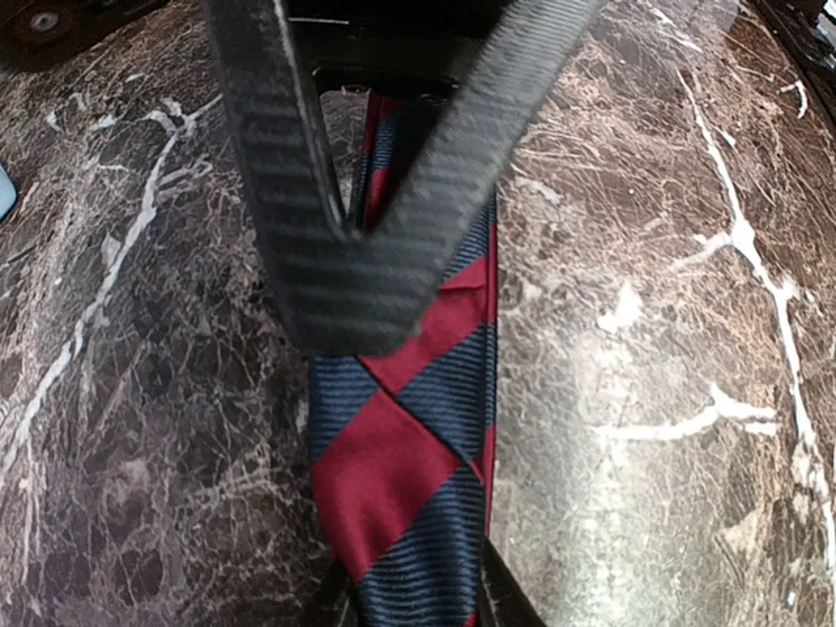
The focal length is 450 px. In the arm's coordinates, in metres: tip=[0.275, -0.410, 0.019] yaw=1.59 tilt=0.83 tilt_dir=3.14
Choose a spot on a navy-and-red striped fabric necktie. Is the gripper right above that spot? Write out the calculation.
Navy-and-red striped fabric necktie: at (401, 423)
Spot straight below the gripper: (417, 552)
Error right in the image ~ -0.002 m
Error up in the image ~ 0.027 m
Image right, in the arm's axes = (cos(yaw), sin(yaw)) = (cos(1.59), sin(1.59)) = (-0.019, 1.000)
Image up, in the arm's axes = (-sin(yaw), cos(yaw)) = (-1.000, -0.019)
Move = error right * image right + error up * image up = -0.002 * (-0.019, 1.000) + 0.027 * (-1.000, -0.019) = (-0.027, -0.003) m
New position = tip + move = (0.275, -0.410) + (-0.027, -0.003) = (0.248, -0.413) m
Distance to move = sqrt((-0.027)**2 + (-0.003)**2) = 0.027 m
Lined up (within 0.02 m)? 0.027 >= 0.02, so no
